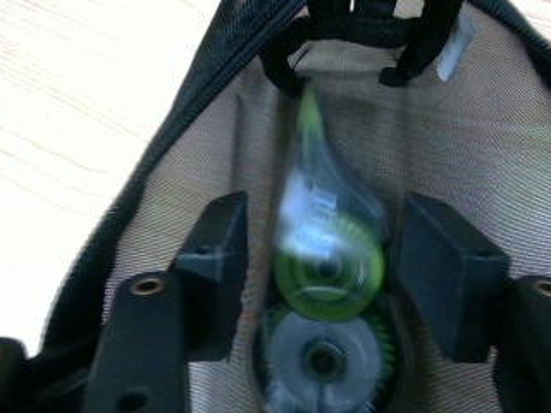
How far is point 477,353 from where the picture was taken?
0.07 metres

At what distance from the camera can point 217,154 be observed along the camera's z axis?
0.509ft

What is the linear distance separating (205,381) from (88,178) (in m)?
0.10

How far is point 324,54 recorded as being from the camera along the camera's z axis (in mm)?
162

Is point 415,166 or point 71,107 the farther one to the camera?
point 71,107

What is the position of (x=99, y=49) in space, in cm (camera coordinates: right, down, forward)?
(-8.3, -7.4, 17.7)

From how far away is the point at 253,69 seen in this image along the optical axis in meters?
0.16

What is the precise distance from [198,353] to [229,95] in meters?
0.12

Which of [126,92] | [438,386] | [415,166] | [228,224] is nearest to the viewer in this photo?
[228,224]

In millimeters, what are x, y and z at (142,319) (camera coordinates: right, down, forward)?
(-22, 18, 61)

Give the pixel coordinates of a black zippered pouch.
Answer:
[181,121]

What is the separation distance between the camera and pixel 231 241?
0.08m

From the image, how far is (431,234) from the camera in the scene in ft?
0.27

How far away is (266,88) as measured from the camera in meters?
0.16

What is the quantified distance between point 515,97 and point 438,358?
10.7cm

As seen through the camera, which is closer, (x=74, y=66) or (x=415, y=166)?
(x=415, y=166)

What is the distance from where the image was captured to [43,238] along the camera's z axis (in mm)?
154

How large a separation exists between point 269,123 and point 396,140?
0.172 feet

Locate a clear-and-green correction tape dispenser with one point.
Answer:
(324,250)
